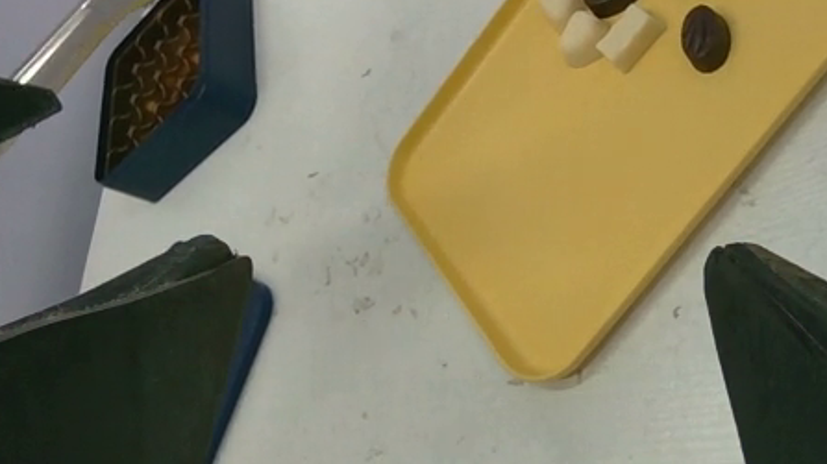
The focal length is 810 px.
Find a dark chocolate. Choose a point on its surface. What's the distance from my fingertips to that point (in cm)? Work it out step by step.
Where the fingertips would meet: at (471, 254), depth ≈ 14.9 cm
Dark chocolate: at (703, 32), depth ≈ 41.5 cm
Ahead = object depth − fingertip depth = 41.5 − 14.9 = 26.6 cm
Right of the fingertips ≈ 11.5 cm
Down from the fingertips ≈ -8.2 cm
Distance = √(ahead² + right² + down²) = √(26.6² + 11.5² + (-8.2)²) = 30.1 cm
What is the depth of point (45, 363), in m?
0.09
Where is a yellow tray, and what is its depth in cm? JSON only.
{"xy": [567, 167], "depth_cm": 46.4}
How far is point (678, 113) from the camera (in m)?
0.43
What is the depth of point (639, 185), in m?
0.43
